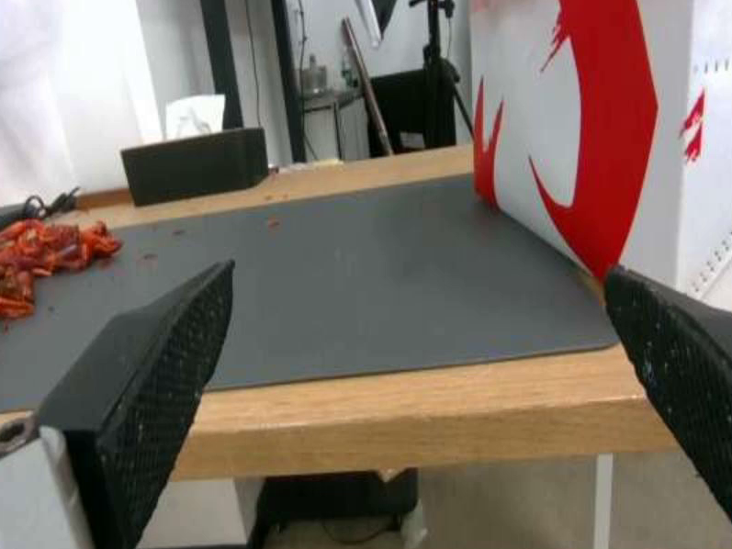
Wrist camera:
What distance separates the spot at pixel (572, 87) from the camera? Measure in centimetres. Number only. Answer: 25.2
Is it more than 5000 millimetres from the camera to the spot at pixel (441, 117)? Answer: no
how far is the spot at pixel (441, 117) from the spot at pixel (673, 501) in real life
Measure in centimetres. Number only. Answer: 161.0
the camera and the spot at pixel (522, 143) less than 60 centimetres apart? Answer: yes
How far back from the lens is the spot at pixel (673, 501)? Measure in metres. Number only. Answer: 1.115
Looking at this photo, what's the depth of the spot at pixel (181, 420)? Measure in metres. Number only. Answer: 0.093
